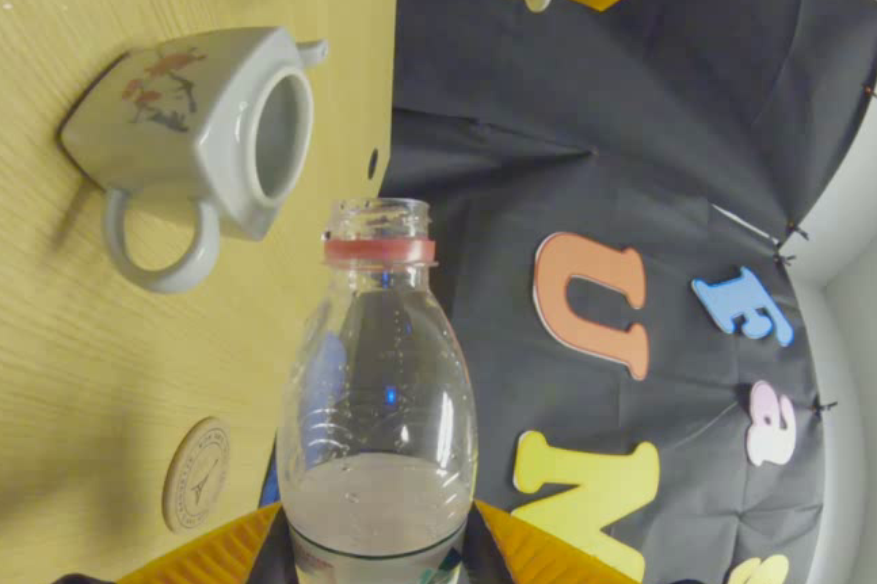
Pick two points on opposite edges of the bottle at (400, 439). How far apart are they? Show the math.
Actual size ≈ 5.8 cm
Endpoints: (277, 439), (475, 439)
Size in pixels = 475 - 277 = 198 px
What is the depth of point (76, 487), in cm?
22.8
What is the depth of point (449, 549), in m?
0.116
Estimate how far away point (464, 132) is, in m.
1.022
